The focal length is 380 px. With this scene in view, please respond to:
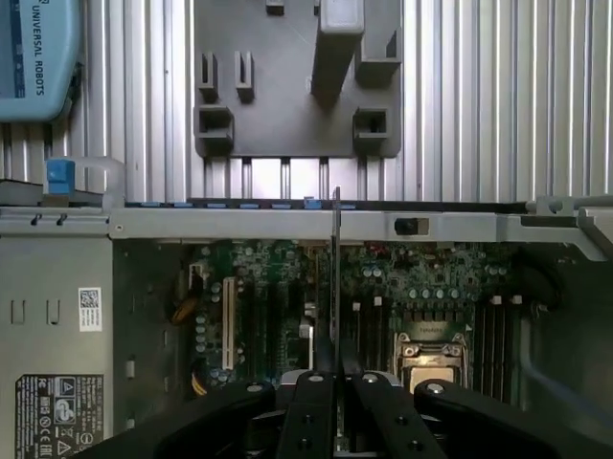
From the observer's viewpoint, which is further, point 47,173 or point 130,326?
point 130,326

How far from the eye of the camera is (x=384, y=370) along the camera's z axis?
14.56 inches

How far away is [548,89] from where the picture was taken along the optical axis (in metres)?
0.39

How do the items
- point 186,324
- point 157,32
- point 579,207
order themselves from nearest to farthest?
point 579,207, point 186,324, point 157,32

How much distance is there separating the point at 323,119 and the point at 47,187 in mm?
249

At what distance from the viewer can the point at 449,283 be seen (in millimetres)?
373

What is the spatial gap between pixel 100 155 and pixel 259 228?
0.842 feet

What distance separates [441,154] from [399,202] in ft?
0.24

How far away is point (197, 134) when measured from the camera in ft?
1.12

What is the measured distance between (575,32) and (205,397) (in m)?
0.50

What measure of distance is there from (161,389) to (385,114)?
30.4cm

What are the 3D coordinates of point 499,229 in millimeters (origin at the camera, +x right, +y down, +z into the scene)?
(116, -2, 224)

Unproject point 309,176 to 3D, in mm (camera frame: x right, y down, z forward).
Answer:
(4, -59, 388)

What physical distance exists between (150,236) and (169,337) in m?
0.14

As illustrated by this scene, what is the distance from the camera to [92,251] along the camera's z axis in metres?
0.21

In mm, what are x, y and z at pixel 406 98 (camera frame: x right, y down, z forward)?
(104, -140, 389)

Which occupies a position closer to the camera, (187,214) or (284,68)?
(187,214)

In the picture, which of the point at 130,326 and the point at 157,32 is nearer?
the point at 130,326

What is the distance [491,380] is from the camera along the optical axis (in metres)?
0.37

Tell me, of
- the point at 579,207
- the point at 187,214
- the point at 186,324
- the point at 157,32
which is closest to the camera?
the point at 187,214

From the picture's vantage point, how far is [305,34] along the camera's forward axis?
0.38 meters

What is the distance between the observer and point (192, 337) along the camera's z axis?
362mm

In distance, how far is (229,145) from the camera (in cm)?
36.9
